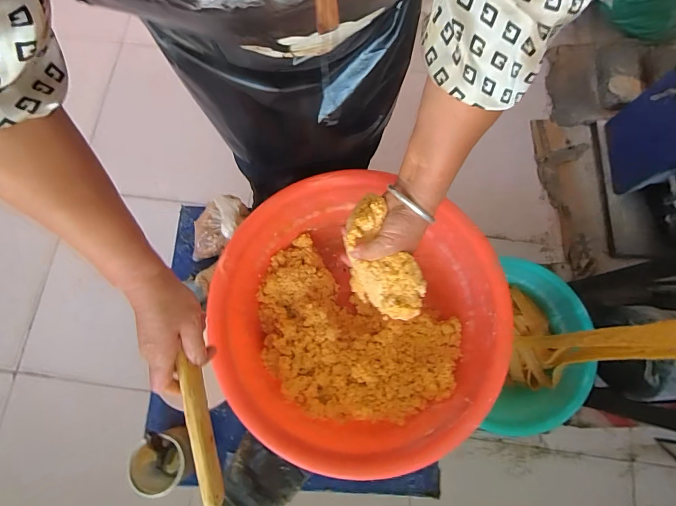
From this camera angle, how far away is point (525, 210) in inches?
49.82

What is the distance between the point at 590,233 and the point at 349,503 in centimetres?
116.0

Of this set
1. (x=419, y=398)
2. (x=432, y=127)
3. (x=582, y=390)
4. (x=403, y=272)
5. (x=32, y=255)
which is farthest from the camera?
(x=32, y=255)

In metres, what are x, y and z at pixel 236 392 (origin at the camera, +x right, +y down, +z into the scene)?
(-0.139, 0.191, 0.491)

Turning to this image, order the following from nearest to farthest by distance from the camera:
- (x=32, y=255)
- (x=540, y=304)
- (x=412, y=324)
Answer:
(x=412, y=324)
(x=540, y=304)
(x=32, y=255)

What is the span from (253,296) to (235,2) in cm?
48.3

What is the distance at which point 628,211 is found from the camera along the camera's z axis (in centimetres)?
119.1

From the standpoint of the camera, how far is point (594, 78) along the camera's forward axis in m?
1.401

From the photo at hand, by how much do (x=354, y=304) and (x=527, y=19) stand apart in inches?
19.60

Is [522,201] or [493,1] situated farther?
[522,201]

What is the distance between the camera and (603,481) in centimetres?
102.4

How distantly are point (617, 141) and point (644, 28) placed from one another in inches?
19.34

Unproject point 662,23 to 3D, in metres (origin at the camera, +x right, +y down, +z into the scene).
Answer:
(1.202, -0.851, 1.334)

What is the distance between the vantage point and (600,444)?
1048 mm

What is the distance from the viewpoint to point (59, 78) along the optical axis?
0.293 m

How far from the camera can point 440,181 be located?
1.289ft

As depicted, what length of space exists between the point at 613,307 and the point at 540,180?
49.3 cm

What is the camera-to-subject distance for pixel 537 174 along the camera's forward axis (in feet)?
4.236

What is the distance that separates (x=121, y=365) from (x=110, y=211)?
959 millimetres

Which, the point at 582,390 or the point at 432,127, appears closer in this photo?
the point at 432,127

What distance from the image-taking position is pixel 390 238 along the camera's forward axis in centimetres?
41.3

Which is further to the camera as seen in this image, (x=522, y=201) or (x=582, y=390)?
(x=522, y=201)

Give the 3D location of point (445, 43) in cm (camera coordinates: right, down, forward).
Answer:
(9.7, -18.9, 32.4)
